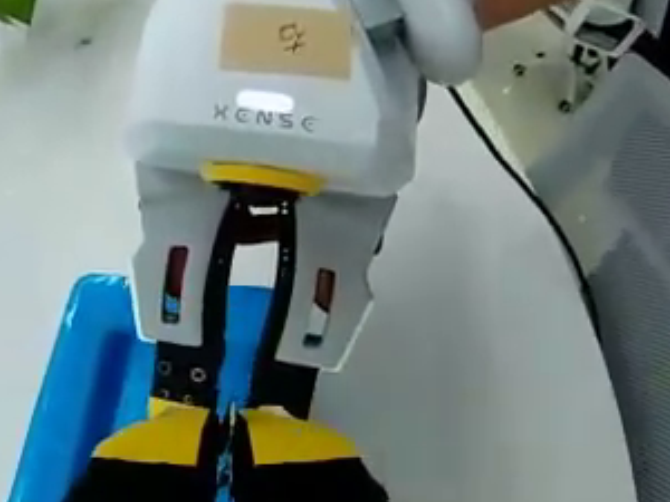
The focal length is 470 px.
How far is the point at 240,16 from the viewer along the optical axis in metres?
0.08

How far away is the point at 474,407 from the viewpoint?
0.27m

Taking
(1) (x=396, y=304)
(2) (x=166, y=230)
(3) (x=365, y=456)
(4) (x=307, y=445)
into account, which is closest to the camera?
(4) (x=307, y=445)

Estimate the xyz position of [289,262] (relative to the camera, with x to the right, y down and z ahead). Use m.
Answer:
(-0.015, 0.004, 0.156)

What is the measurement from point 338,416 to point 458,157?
0.27 m

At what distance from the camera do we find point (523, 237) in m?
0.37

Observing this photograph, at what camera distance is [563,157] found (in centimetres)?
40.4

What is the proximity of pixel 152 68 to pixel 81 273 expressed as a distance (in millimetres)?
248

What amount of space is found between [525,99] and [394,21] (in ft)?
7.54

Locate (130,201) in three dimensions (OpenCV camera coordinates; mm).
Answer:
(-155, -36, 334)

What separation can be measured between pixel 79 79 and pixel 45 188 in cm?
18.1

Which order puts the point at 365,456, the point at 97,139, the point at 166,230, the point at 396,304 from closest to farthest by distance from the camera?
the point at 166,230
the point at 365,456
the point at 396,304
the point at 97,139

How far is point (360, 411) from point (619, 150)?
0.32m

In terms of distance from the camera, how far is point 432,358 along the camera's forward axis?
0.955 feet

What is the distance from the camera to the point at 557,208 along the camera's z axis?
16.72 inches

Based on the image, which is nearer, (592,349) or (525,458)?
(525,458)

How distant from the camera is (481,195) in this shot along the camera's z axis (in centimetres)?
39.9

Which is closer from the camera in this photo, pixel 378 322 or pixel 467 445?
pixel 467 445

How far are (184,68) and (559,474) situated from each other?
0.975 ft

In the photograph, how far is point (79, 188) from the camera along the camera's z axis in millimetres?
333

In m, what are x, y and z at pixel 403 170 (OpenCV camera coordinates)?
(0.016, -0.018, 0.110)

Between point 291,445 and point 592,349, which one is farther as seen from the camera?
point 592,349

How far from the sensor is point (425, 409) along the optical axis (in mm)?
268
